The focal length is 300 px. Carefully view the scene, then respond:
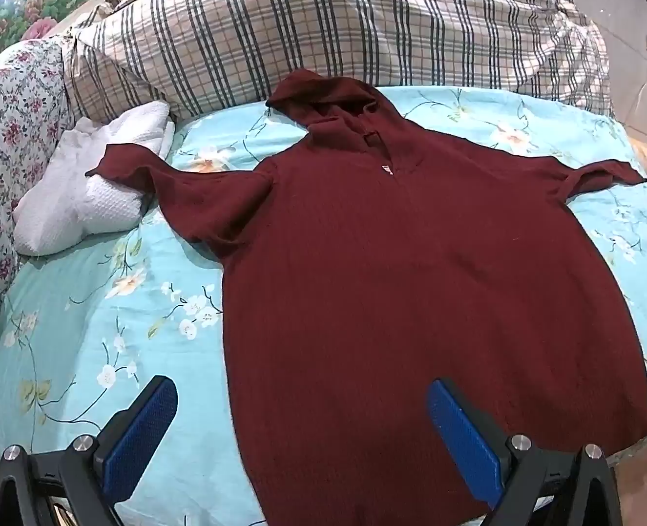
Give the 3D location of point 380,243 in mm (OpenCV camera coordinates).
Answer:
(63, -22, 331)

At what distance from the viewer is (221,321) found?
0.937 ft

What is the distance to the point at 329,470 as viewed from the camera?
18.2 cm

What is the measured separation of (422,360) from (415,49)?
60.8 cm

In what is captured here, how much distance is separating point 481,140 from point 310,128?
31.3cm

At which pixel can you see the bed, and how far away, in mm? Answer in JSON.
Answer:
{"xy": [78, 344], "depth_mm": 270}

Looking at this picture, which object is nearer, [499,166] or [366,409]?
[366,409]

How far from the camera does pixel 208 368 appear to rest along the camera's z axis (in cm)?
25.0

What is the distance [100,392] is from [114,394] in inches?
0.85

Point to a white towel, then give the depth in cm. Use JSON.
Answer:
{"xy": [83, 198], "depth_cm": 36.1}

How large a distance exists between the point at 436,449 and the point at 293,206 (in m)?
0.316

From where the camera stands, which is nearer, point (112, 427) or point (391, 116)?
point (112, 427)

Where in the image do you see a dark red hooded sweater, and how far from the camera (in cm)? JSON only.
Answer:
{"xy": [406, 276], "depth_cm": 29.9}

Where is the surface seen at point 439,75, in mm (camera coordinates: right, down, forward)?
(262, -420, 539)

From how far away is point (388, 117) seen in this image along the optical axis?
0.491m

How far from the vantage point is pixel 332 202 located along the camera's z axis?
0.382m

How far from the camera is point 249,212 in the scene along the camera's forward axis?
374mm

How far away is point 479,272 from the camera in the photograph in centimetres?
29.5

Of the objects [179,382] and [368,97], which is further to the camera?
[368,97]

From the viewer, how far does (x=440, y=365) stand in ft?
0.764
